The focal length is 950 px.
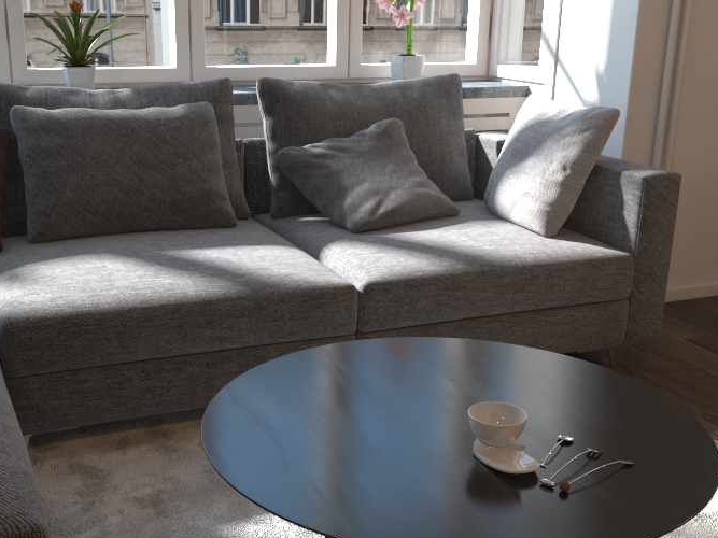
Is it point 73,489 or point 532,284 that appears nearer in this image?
point 73,489

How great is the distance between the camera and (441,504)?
1.34 metres

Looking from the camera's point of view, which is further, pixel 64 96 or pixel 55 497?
pixel 64 96

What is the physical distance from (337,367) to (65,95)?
1722 millimetres

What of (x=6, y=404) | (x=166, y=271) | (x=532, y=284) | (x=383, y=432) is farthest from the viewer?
(x=532, y=284)

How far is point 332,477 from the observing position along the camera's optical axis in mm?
1404

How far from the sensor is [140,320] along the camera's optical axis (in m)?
2.38

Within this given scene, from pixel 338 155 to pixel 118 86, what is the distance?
1.03 m

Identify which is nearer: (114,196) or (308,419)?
(308,419)

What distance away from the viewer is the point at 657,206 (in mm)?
3012

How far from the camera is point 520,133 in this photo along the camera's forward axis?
10.8ft

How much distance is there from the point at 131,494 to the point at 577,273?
1492 mm

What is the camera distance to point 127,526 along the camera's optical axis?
2.10m

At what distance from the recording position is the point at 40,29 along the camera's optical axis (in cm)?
5363

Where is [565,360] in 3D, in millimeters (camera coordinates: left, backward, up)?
(-410, -1904, -183)

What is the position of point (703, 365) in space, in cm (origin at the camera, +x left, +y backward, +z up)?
(-115, -323, -32)

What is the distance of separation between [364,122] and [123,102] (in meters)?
0.85

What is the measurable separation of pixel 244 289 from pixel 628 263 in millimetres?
1247

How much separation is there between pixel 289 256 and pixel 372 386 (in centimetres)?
110

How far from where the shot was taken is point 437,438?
5.06 ft

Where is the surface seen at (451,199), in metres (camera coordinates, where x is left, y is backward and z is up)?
(-0.35, -3.62, 0.26)

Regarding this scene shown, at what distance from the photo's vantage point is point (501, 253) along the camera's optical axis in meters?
2.91

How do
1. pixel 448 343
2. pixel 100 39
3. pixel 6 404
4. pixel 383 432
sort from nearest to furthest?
pixel 383 432
pixel 6 404
pixel 448 343
pixel 100 39
